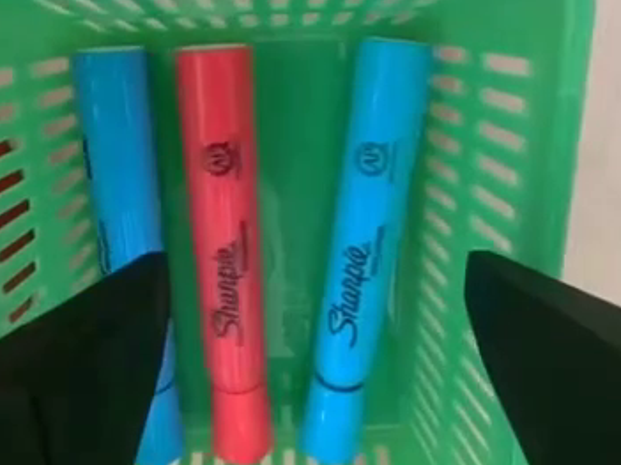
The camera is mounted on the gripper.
The red marker at <214, 68> never gets reached by a sideways scan starting at the image centre if the scan goes which way, left or right? -> right
If this shot were displayed unmirrored, unlike a selfie preview, is the red marker at <214, 68> on the right or left of the blue marker at <395, 62>? -> left
